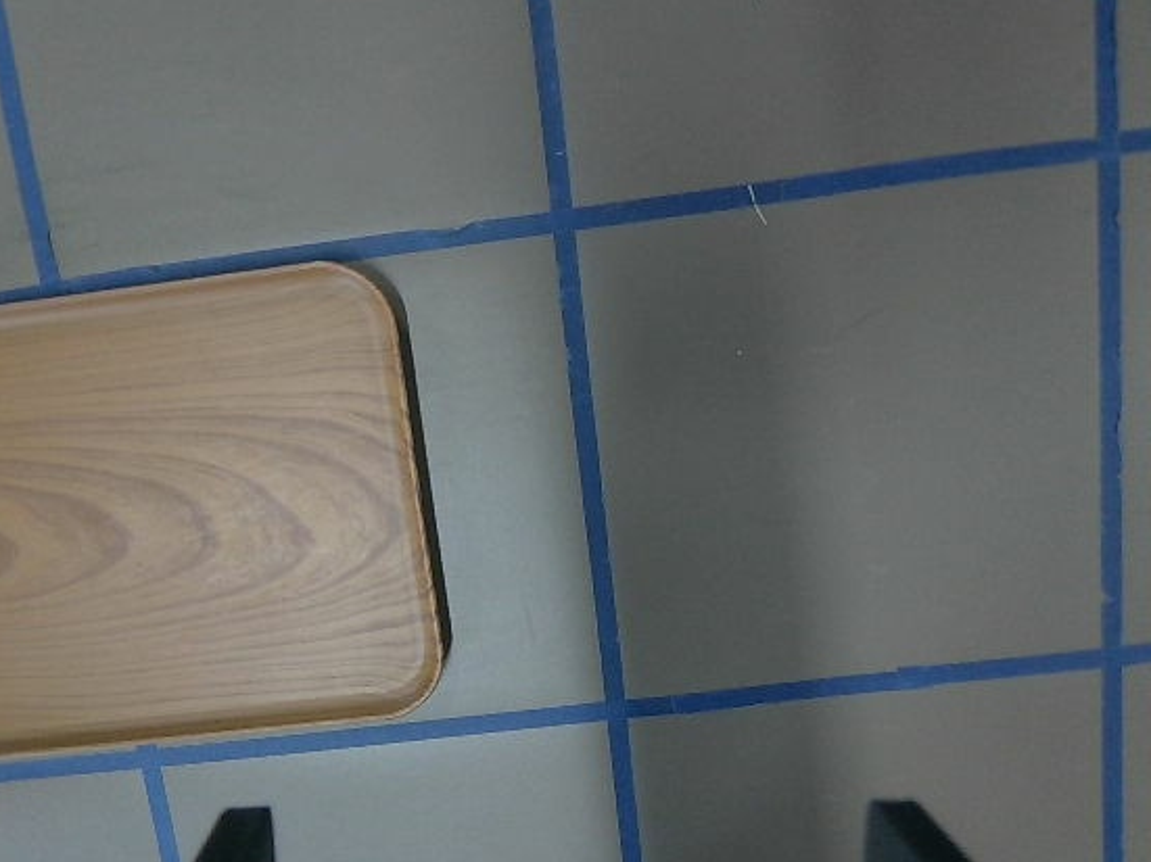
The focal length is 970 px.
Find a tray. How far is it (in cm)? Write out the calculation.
Pixel: (122, 514)
Endpoints: (87, 295), (144, 738)
Apparent size = √((144 - 87)² + (738 - 295)²) = 447 px
True size ≈ 22.5 cm
Depth = focal length · true size / apparent size = 970 · 22.5 / 447 = 48.8 cm
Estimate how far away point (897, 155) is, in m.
0.429
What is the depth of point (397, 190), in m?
0.441
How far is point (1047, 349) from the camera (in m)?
0.443
